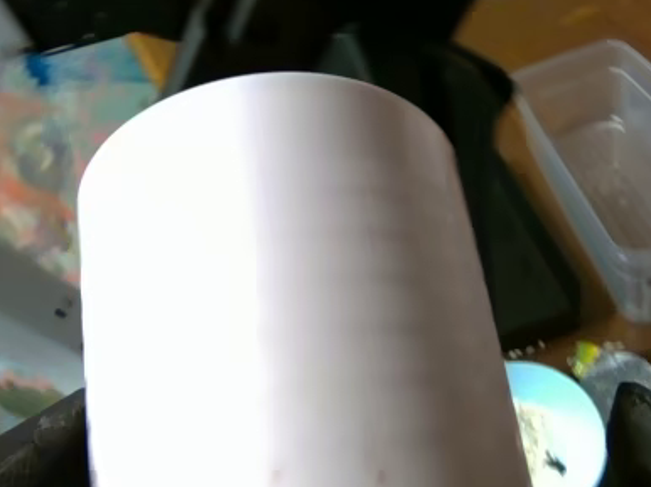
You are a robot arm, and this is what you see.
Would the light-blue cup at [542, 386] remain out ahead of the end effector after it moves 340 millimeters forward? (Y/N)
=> N.
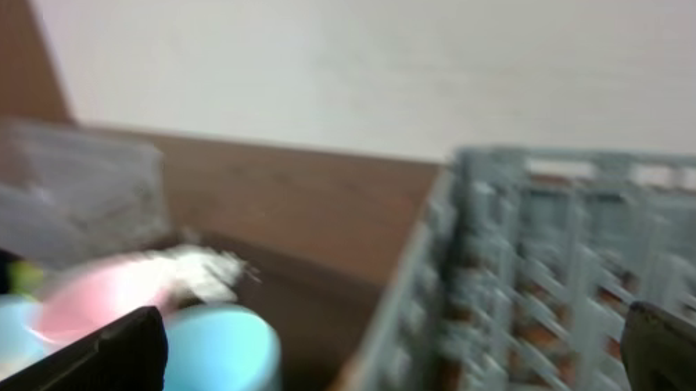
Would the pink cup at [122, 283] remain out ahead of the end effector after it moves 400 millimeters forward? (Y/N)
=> N.
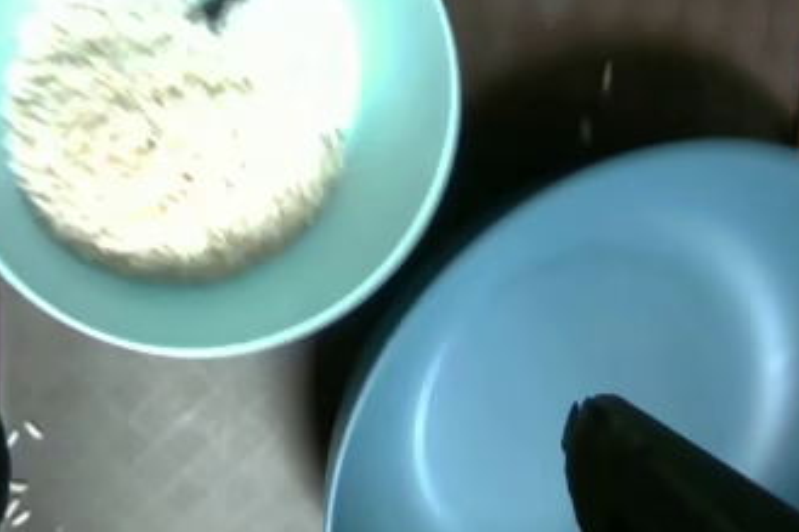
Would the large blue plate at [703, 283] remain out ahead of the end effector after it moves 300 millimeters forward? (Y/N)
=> N.
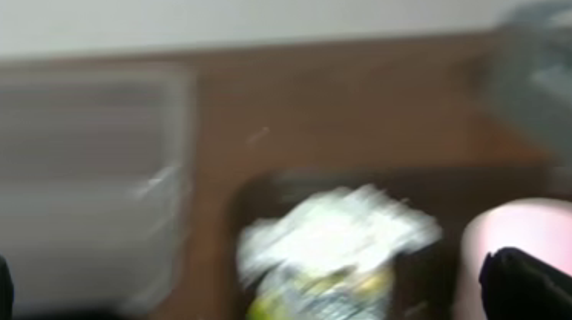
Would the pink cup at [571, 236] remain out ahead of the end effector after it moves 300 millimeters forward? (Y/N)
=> N.
